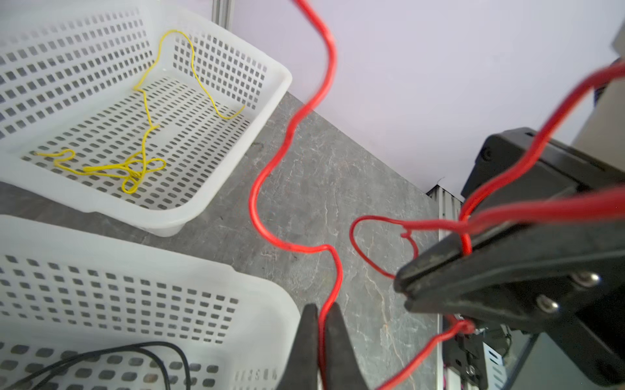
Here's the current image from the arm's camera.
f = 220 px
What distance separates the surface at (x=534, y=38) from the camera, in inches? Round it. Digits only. 16
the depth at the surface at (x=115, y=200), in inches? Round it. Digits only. 6
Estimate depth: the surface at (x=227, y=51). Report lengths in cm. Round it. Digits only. 39
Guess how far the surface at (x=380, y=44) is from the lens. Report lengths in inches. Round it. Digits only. 19
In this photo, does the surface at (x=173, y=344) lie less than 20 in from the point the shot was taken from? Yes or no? Yes
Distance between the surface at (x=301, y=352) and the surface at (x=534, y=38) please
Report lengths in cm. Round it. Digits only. 60
